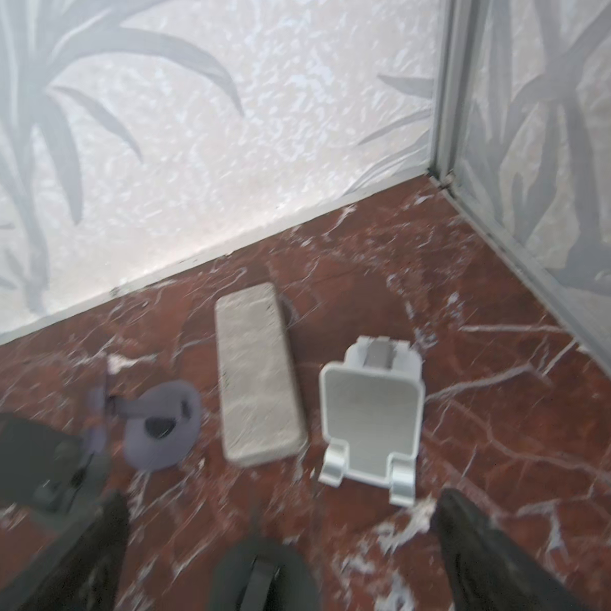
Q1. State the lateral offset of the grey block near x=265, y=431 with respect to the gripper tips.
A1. 0.013 m to the left

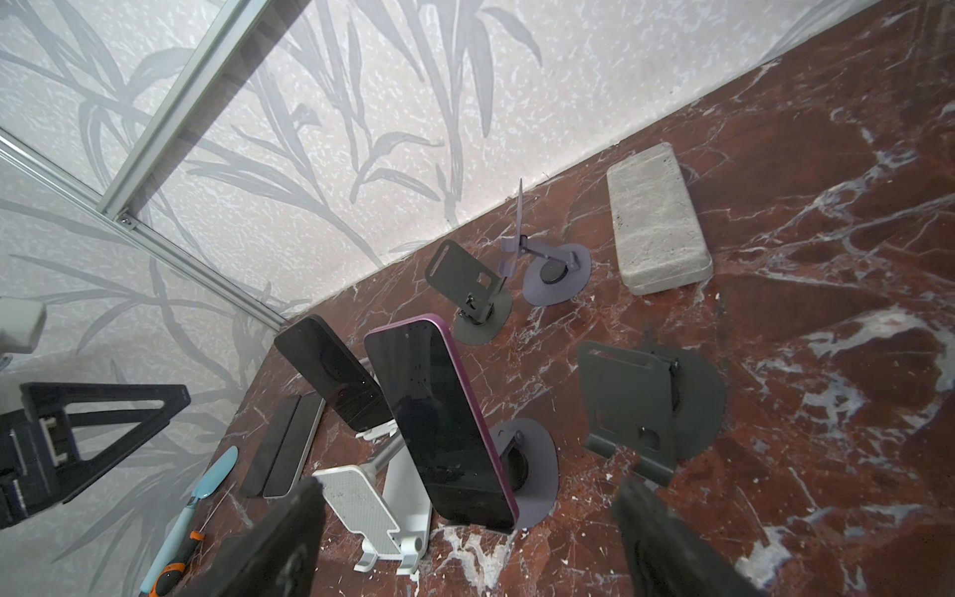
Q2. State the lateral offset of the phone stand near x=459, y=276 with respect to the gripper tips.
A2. 0.011 m to the left

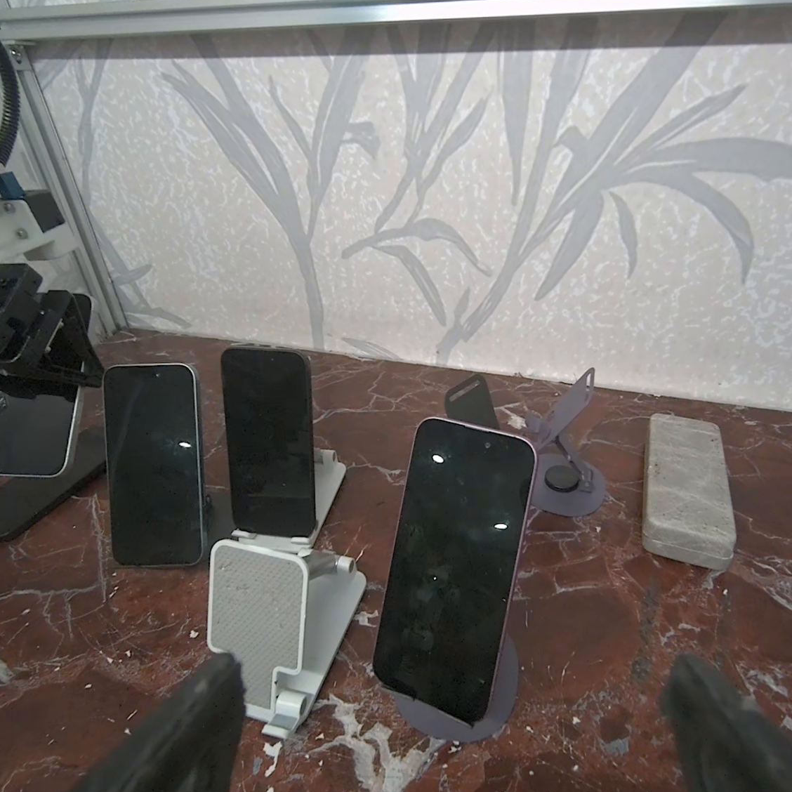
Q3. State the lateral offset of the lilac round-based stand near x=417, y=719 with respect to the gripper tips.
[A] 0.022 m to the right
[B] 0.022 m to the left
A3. [B]

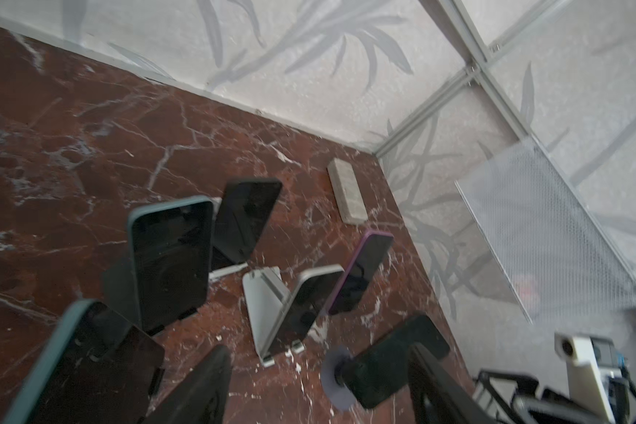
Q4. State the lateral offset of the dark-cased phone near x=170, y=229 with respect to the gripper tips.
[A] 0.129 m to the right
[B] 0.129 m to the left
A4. [B]

